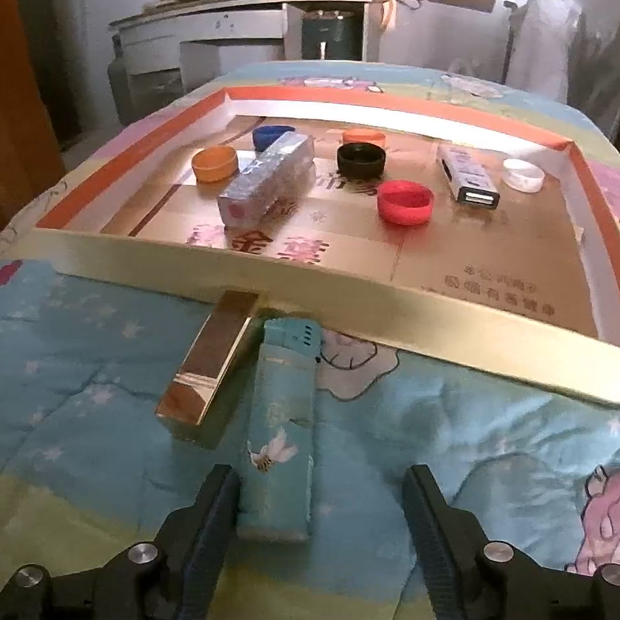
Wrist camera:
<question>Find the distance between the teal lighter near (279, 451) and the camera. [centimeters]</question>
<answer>12.1 centimeters.</answer>
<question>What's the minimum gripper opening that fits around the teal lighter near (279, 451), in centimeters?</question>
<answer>2.0 centimeters.</answer>
